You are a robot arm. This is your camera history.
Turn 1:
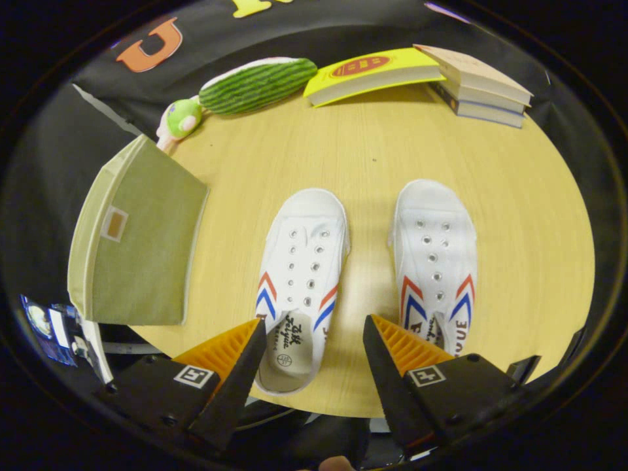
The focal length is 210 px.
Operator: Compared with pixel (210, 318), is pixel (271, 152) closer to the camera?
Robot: No
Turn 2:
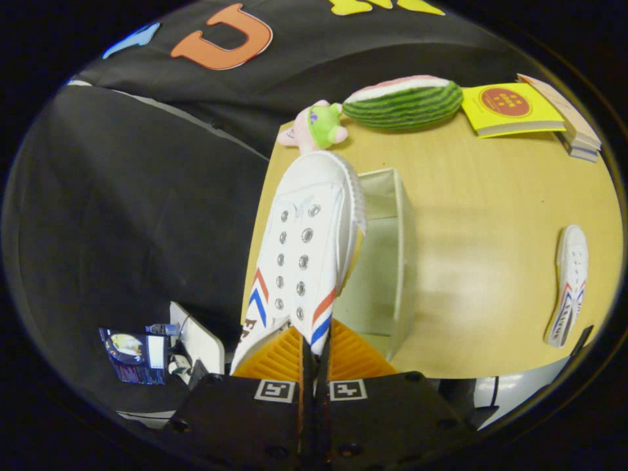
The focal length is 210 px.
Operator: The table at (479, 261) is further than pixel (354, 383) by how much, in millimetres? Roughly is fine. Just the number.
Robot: 219
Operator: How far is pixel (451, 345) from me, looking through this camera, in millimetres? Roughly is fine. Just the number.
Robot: 263
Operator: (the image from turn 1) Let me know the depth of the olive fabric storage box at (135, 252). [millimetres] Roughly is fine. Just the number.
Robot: 193
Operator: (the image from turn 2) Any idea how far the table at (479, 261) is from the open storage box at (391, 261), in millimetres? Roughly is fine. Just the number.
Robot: 173
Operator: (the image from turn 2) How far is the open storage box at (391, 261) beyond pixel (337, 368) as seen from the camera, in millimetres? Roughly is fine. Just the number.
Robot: 292
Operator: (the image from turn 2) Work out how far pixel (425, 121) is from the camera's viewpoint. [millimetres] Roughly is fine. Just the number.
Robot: 345
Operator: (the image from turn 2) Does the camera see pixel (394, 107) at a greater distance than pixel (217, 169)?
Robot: No
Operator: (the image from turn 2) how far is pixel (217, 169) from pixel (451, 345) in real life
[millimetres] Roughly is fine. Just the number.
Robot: 1045
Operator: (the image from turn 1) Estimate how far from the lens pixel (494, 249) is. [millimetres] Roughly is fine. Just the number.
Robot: 183
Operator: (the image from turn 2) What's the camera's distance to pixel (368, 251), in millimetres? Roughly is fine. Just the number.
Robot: 404
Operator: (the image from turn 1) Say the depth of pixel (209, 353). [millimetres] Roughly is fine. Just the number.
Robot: 87
